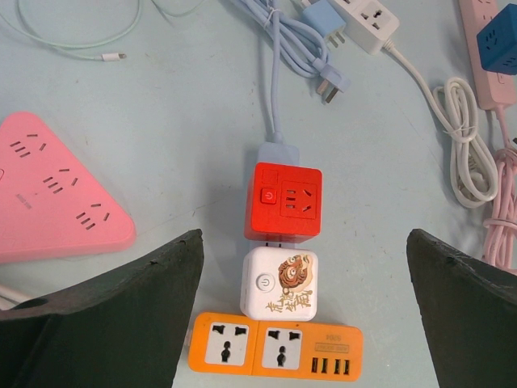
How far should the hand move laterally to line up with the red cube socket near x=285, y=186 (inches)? Just about 0.7 in to the left.
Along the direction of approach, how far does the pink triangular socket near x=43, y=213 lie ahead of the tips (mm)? Approximately 91 mm.
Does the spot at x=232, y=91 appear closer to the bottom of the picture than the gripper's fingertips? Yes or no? No.
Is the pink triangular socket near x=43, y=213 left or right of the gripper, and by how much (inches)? About 8.6 in to the left, I think.
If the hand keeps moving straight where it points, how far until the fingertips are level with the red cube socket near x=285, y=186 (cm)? Approximately 11.4 cm.
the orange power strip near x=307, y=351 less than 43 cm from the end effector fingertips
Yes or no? Yes.
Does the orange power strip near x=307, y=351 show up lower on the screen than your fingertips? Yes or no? Yes.
